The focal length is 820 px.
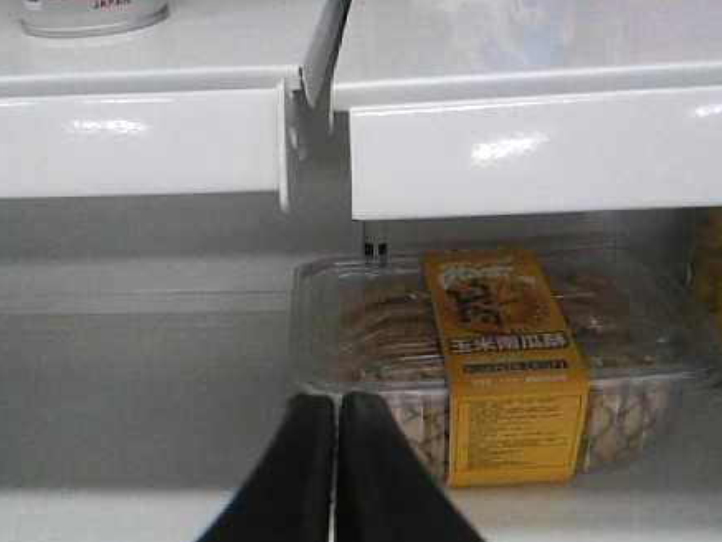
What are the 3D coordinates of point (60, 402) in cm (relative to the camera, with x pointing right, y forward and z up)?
(-21.7, 59.2, -9.5)

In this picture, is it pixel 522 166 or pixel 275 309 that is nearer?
pixel 522 166

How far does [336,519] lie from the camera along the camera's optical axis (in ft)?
0.344

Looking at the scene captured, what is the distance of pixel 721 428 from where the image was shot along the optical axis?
0.530m

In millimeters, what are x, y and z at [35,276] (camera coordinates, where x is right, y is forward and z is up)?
(-271, 678, -5)

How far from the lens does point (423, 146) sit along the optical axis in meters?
0.201

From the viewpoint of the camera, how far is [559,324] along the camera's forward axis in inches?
18.49

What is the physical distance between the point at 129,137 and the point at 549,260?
371 mm

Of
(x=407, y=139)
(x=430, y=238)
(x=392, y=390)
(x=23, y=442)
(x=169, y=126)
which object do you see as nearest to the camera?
(x=407, y=139)

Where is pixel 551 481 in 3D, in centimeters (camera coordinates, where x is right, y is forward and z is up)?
(11.3, 49.3, -12.5)

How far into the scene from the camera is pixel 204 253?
2.164 ft

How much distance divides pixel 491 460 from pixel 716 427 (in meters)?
0.163

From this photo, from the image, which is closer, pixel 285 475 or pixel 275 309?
pixel 285 475

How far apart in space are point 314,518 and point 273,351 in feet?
1.810

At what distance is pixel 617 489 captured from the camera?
0.487 meters

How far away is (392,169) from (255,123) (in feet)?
0.153

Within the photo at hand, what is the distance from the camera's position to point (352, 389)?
0.445 metres

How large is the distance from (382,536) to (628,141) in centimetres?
14.6

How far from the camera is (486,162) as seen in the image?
202 mm

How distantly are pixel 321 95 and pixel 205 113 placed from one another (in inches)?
1.53

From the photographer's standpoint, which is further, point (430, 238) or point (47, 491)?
point (430, 238)

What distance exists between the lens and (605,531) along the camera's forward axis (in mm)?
460

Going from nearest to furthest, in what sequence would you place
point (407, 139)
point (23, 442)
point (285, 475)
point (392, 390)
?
point (285, 475) → point (407, 139) → point (392, 390) → point (23, 442)
